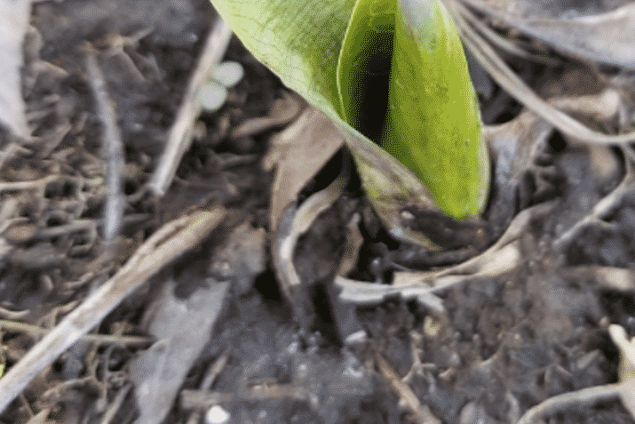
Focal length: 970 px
(1) Let's figure out how wide the dry leaf fragment located at [297, 158] is. In m, please. Just the number.
Solution: 0.009
(2) Along its longest axis, how long is the thin stick located at [110, 148]? In m, please. Just the number.
Solution: 0.032
(3) I need the width of the thin stick located at [110, 148]. In m, please. Just the number.
Solution: 0.003
(4) I'm trying to figure out if the green plant shoot located at [345, 36] or the dry leaf fragment located at [297, 158] is closer to the camera. Which?
Solution: green plant shoot
